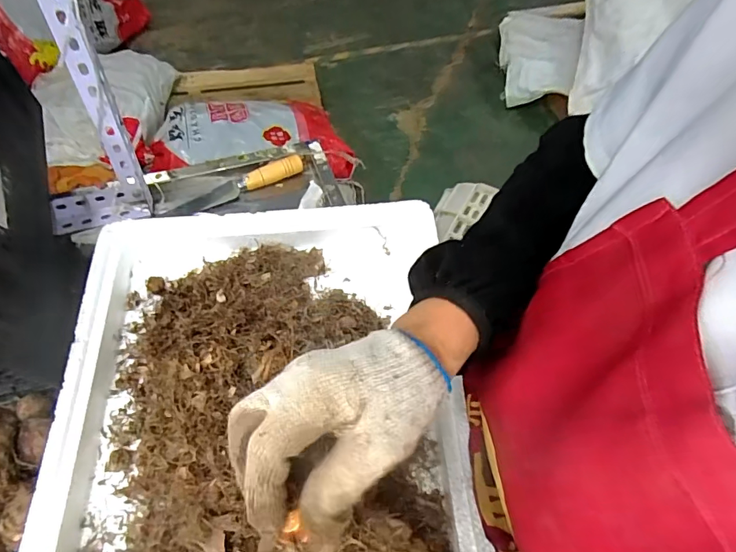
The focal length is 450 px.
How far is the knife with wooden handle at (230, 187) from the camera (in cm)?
61.2
